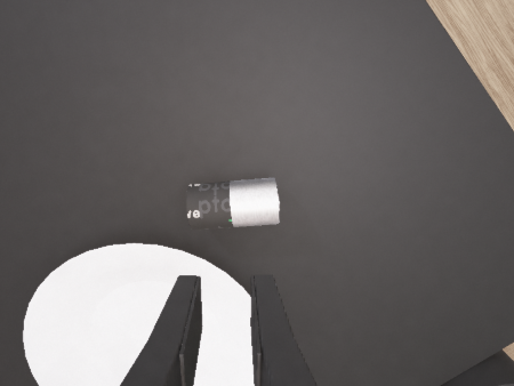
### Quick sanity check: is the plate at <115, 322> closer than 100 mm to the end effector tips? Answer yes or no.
no

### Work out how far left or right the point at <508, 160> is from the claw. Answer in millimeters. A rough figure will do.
I'd say 201 mm to the right.

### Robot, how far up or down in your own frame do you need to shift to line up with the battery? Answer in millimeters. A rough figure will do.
I'd say 3 mm up.

